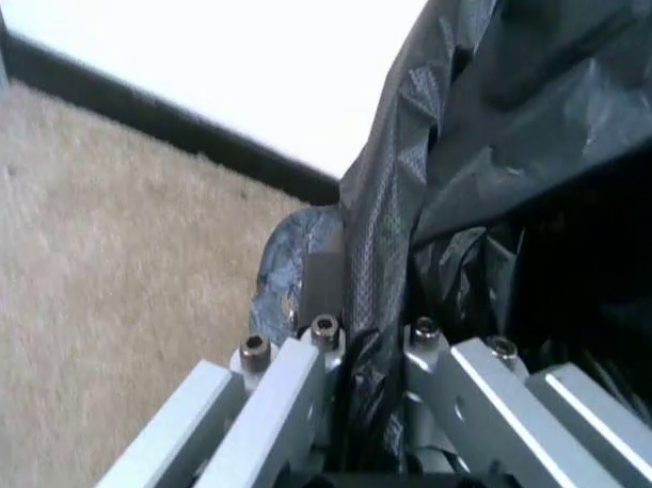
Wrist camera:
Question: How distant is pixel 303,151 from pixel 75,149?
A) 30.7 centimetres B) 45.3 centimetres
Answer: A) 30.7 centimetres

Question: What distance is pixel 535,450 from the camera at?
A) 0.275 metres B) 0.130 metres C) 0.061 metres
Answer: C) 0.061 metres

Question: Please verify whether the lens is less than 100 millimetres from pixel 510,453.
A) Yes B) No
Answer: A) Yes

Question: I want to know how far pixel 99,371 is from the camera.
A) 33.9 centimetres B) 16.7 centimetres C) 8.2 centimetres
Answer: A) 33.9 centimetres

